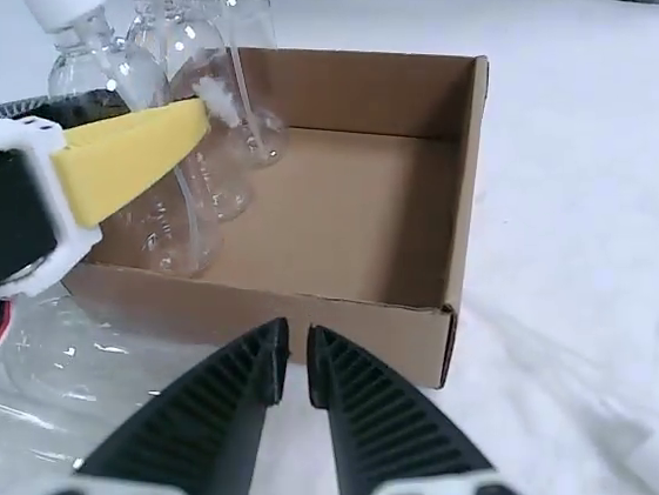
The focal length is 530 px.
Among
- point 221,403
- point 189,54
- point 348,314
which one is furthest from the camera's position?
point 189,54

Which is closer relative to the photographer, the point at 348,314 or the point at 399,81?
the point at 348,314

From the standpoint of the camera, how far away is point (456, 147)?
29.9cm

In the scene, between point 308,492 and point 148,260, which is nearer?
point 308,492

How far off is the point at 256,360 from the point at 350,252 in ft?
0.47

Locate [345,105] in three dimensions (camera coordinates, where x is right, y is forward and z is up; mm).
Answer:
(9, 299, 80)

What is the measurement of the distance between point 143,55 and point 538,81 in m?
0.25

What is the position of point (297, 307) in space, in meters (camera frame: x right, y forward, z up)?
(-0.011, 0.182, -0.021)

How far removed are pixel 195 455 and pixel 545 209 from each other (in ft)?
0.76

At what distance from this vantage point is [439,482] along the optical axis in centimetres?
7.9

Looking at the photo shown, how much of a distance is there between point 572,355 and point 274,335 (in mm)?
144

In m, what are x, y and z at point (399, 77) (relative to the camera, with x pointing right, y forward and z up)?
(0.037, 0.278, 0.089)

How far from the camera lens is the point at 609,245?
0.25 metres

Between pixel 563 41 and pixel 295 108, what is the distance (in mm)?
195

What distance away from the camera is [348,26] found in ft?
1.31

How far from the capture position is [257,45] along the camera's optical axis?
263 mm

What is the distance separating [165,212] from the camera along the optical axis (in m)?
0.25

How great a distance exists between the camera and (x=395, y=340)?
7.27 inches

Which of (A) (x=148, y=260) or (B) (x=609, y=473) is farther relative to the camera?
(A) (x=148, y=260)

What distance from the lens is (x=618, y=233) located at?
0.840 ft

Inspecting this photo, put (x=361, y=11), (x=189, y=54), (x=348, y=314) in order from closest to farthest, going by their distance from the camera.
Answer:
(x=348, y=314) < (x=189, y=54) < (x=361, y=11)

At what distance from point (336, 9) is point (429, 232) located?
0.24 meters

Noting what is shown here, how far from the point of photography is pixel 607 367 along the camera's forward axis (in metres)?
0.21
